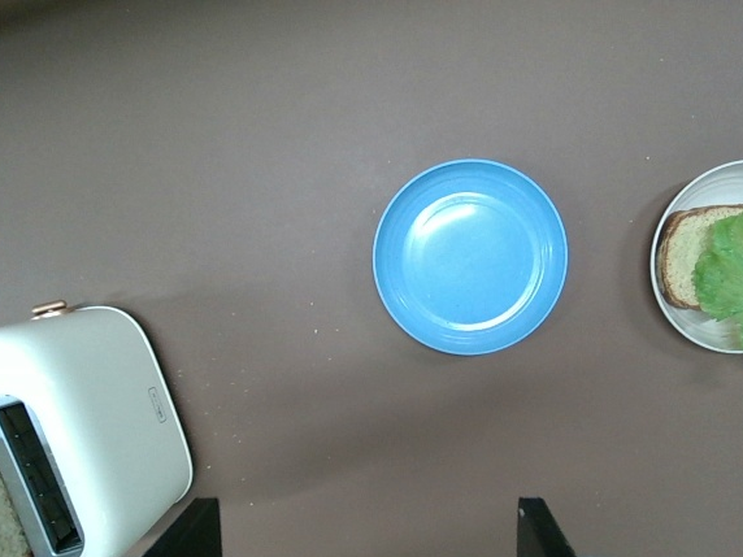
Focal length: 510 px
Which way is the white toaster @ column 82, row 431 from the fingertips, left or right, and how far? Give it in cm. left by 24.8 centimetres
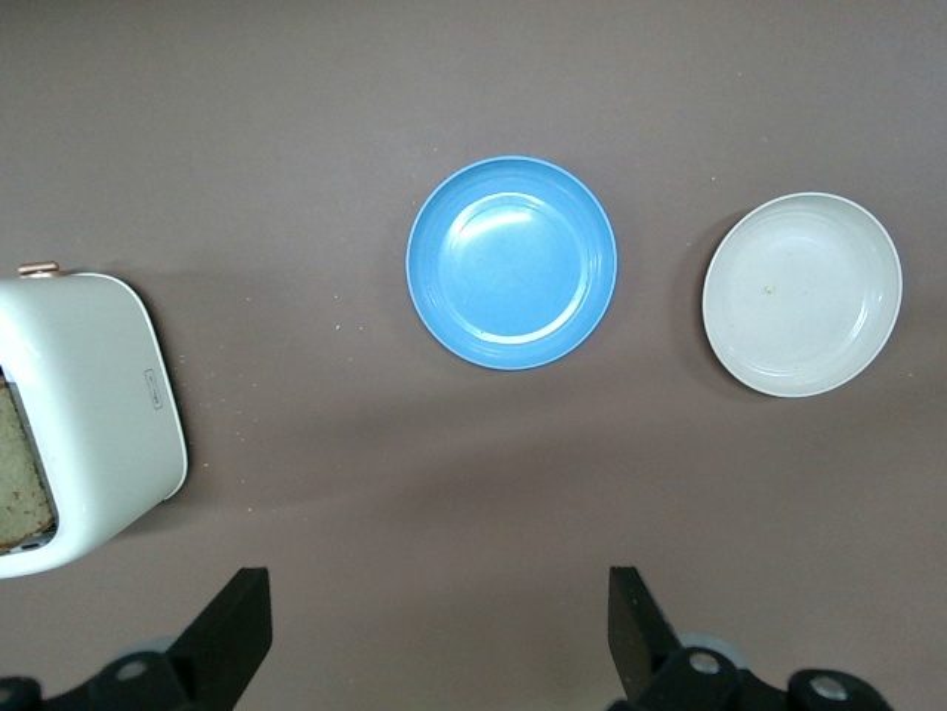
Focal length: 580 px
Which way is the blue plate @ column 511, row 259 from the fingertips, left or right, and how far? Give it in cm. right by 4.1 centimetres
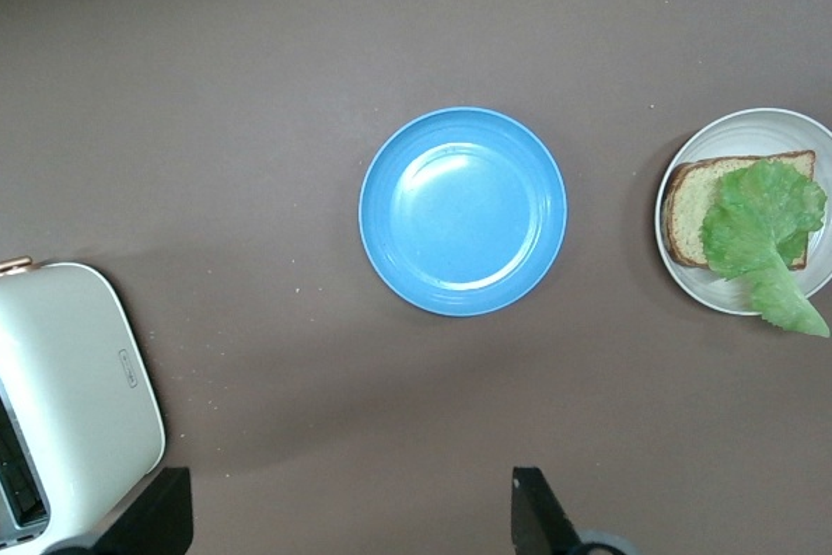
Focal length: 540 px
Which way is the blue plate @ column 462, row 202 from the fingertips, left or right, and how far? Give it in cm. right by 8.2 centimetres
